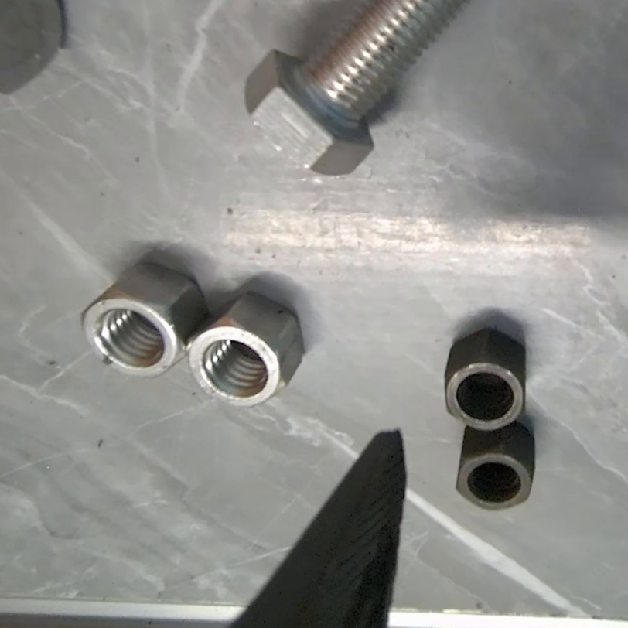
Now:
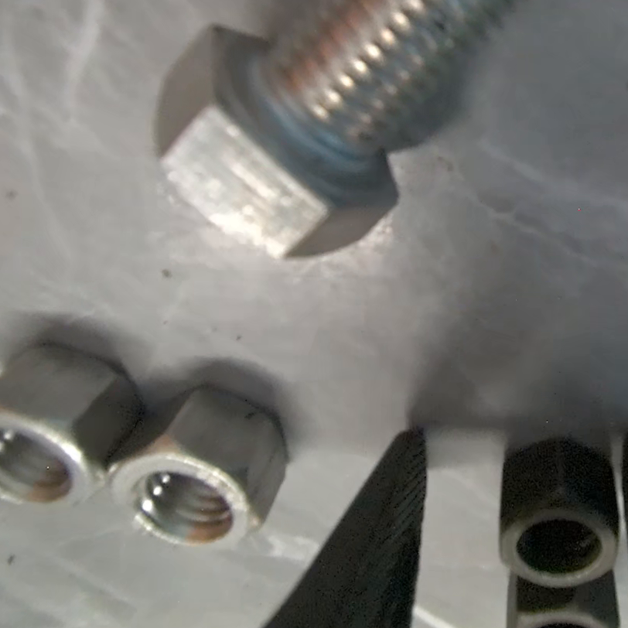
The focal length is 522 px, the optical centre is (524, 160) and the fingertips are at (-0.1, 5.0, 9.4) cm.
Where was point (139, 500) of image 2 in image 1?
[206, 362]
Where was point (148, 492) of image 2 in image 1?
[213, 355]
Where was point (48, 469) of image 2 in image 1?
[147, 343]
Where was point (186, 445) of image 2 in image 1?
[240, 323]
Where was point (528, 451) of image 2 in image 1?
[466, 339]
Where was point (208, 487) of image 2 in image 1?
[252, 353]
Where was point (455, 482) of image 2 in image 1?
[417, 366]
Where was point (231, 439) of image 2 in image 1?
[268, 324]
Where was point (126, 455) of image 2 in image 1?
[200, 332]
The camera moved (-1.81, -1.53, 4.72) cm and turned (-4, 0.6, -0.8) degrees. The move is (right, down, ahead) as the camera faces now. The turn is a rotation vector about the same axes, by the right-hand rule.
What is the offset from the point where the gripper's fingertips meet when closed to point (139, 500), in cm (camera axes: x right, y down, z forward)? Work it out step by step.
In image 1: (206, 362)
Lens distortion: small
With the camera's turn undone = (206, 362) rotated by (4, -0.6, 0.8) degrees = (204, 318)
Disparity in y = 318 - 500 = -182 px
Pixels from centre = 318 - 160 = 158 px
Depth = (focal length · move down - pixels from centre · move ahead) / disparity = (522 · (-1.53) - 158 · 4.72) / (-182) = (-798.66 - 745.76) / (-182) = -1544.42 / (-182) = 8.5 cm
Right of the camera ≈ -6.2 cm
Down from the camera ≈ 5.2 cm
Offset = (right, down, depth) - fingertips = (-6.2, 5.2, 8.5) - (-0.1, 5.0, 9.4) = (-6.1, 0.2, -0.9) cm
Between the fingers? no
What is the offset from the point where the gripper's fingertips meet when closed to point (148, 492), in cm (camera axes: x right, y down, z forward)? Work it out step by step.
In image 1: (213, 355)
Lens distortion: small
With the camera's turn undone = (213, 355) rotated by (4, -0.6, 0.8) degrees = (210, 311)
Disparity in y = 311 - 492 = -181 px
Pixels from centre = 311 - 160 = 151 px
Depth = (focal length · move down - pixels from centre · move ahead) / disparity = (522 · (-1.53) - 151 · 4.72) / (-181) = (-798.66 - 712.72) / (-181) = -1511.38 / (-181) = 8.4 cm
Right of the camera ≈ -6.0 cm
Down from the camera ≈ 5.0 cm
Offset = (right, down, depth) - fingertips = (-6.0, 5.0, 8.4) - (-0.1, 5.0, 9.4) = (-5.9, 0.0, -1.0) cm
Between the fingers? no
